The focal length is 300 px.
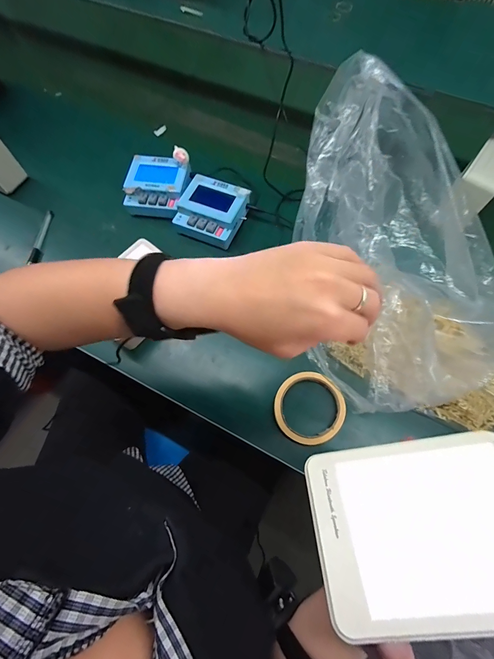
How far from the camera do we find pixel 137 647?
16.2 centimetres

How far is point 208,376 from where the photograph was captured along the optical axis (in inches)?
17.96

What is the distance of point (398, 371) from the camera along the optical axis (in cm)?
31.4

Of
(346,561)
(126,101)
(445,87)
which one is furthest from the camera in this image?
(445,87)

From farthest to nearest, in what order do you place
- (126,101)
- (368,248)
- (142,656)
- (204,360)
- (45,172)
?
(126,101), (45,172), (204,360), (368,248), (142,656)

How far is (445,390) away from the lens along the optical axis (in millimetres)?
298

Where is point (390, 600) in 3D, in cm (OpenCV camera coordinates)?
(8.4, 15.8, 17.8)

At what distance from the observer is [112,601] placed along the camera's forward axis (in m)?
0.150

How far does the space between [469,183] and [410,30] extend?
2.233ft

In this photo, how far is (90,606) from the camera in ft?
0.471

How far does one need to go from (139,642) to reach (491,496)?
226 mm

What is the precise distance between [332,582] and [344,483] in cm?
5.8

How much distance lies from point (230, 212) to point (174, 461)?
49.9 cm

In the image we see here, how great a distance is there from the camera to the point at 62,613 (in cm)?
13.7

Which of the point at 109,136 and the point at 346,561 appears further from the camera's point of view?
the point at 109,136

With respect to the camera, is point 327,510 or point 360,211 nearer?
point 327,510

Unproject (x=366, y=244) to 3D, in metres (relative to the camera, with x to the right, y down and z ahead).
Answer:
(0.102, -0.073, 0.259)

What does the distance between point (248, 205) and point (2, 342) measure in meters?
0.413

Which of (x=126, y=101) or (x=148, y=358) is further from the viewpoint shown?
(x=126, y=101)

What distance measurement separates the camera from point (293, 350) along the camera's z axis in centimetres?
21.9

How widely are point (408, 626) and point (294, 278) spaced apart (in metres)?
0.208

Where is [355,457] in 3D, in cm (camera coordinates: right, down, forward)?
(8.1, 9.6, 22.7)

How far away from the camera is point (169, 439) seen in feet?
2.157
